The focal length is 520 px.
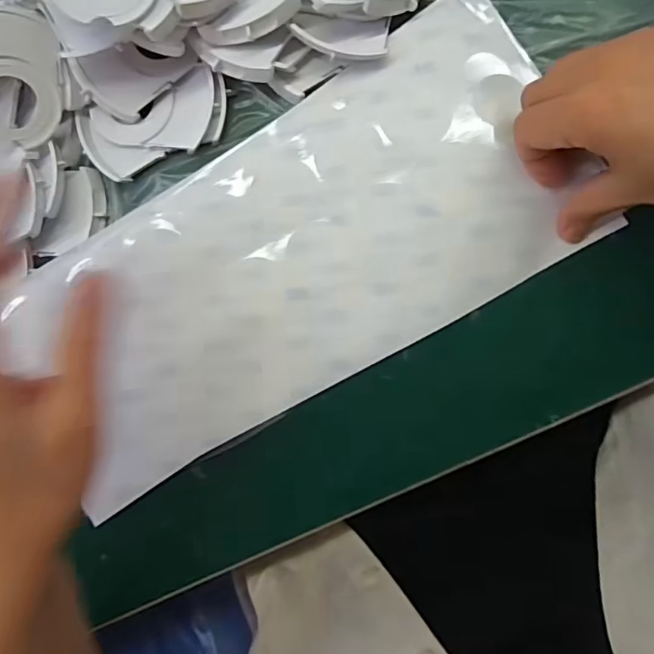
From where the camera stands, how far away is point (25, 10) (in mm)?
265

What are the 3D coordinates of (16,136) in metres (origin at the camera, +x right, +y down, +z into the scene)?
(-0.186, -0.114, 0.291)

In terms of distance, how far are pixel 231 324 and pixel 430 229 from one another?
12.5 centimetres

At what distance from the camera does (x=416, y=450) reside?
42.4 centimetres

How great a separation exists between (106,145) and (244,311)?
138 mm

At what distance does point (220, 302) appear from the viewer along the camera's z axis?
302mm

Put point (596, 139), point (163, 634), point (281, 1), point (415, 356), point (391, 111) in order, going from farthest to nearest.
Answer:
point (163, 634) > point (415, 356) > point (391, 111) > point (281, 1) > point (596, 139)

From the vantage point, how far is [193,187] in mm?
295

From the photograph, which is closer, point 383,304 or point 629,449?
point 383,304

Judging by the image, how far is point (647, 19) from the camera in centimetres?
25.7

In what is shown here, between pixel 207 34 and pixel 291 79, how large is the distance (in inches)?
2.12

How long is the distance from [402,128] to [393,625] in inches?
11.46

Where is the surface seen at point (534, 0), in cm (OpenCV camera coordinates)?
(11.6, -18.5, 27.4)

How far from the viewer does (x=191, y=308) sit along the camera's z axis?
304mm

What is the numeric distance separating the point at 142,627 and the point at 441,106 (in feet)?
2.912

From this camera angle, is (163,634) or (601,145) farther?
(163,634)

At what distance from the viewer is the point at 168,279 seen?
0.304 meters

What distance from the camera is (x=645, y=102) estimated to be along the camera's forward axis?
19.1 cm

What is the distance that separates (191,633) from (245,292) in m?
0.779

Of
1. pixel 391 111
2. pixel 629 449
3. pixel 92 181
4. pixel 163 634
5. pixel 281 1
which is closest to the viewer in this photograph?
pixel 281 1

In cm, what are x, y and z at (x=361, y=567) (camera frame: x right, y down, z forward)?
(2.2, 16.3, 39.4)

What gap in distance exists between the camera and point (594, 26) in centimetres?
26.8
